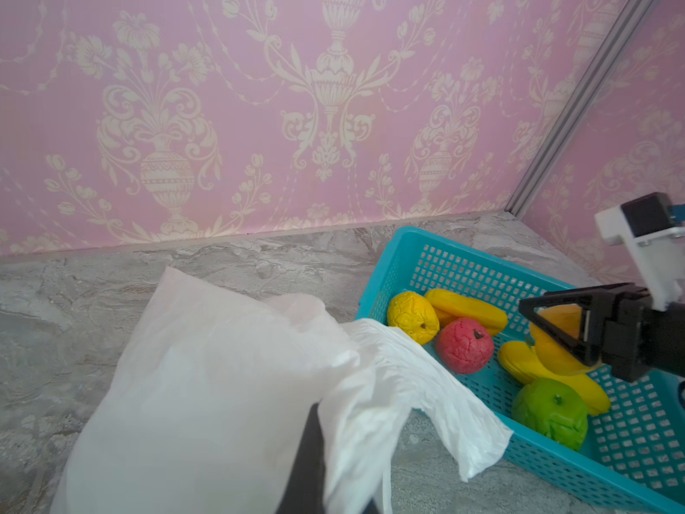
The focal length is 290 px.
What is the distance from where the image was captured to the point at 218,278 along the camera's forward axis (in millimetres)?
490

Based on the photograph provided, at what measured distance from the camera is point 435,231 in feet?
2.38

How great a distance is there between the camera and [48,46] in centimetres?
33.9

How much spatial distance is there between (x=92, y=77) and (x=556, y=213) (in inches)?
40.34

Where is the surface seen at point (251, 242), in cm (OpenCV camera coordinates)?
(-18.5, -2.8, 57.4)

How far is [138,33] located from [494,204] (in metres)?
0.88

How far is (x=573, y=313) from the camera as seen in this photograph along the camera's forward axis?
0.32 m

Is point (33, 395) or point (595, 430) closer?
point (33, 395)

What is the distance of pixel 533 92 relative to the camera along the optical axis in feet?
2.19

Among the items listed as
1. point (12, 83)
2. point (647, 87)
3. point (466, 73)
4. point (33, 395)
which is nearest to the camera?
point (33, 395)

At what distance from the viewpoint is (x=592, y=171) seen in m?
0.72

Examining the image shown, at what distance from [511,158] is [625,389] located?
558mm

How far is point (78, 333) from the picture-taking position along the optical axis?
14.72 inches

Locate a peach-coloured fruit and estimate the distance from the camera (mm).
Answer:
[559,318], 324 mm

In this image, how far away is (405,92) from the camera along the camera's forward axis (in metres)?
0.56

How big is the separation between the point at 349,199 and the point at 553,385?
46.8 centimetres

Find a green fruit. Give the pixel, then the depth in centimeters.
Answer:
(549, 414), 35.2 centimeters

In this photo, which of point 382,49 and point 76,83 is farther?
point 382,49

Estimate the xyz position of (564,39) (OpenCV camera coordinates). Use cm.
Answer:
(45.7, -42.1, 61.3)
